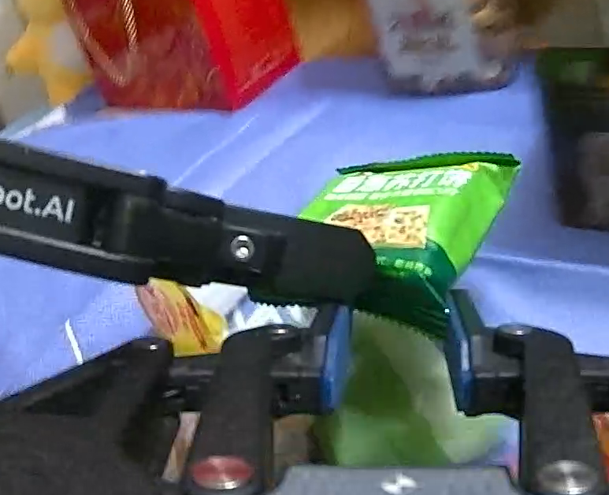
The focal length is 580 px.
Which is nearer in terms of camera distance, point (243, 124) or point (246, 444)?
point (246, 444)

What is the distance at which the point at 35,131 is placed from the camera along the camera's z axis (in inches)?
22.68

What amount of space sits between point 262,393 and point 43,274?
324 mm

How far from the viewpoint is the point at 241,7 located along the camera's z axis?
45.9 centimetres

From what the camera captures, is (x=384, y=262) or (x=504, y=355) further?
(x=384, y=262)

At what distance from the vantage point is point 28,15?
0.59 meters

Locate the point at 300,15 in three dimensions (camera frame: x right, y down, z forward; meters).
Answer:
(-0.007, -0.219, 0.528)

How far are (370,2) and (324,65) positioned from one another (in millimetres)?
119

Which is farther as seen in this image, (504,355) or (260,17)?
(260,17)

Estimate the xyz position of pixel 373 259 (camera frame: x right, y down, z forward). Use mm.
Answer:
(16, 3, 138)

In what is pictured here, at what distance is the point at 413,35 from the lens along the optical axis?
1.212 feet

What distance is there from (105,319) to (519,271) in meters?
0.20

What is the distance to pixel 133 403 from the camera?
0.08 m

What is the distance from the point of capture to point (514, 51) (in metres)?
0.37

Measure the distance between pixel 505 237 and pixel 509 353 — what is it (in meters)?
0.16

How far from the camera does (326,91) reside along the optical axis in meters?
0.44

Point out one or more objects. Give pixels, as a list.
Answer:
- pale green wrapper (401, 407)

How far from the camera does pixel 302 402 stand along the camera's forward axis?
0.314 ft
